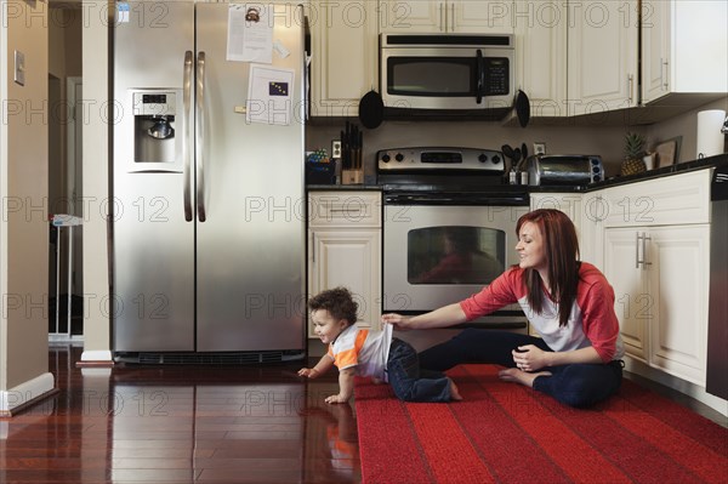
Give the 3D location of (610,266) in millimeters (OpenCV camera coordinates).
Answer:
(1097, 108, 2992)

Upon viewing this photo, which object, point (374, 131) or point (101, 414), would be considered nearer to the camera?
point (101, 414)

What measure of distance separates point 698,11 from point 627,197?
96 cm

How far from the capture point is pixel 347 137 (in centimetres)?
367

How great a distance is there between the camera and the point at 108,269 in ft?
10.5

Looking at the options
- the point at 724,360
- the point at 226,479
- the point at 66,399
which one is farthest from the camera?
the point at 66,399

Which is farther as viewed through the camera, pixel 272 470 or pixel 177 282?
pixel 177 282

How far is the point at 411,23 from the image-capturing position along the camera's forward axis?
3.60m

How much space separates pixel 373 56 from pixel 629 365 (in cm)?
200

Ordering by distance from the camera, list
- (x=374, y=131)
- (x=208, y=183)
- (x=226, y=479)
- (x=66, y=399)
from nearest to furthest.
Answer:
(x=226, y=479), (x=66, y=399), (x=208, y=183), (x=374, y=131)

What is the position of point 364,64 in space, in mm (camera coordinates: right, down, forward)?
(3, -945, 3590)

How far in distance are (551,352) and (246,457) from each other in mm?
1156

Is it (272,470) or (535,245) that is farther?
(535,245)

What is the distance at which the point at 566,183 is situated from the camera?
3438 mm

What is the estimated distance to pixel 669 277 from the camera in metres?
2.48

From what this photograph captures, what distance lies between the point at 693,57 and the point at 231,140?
7.06 ft

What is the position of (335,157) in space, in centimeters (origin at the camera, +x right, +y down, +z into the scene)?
(-15, -46, 362)

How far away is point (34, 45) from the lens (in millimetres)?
2479

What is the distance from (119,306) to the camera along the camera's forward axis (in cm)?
320

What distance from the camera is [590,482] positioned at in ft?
5.13

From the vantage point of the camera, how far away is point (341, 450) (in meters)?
1.85

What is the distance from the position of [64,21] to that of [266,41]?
3200 mm

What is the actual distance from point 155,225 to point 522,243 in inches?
68.5
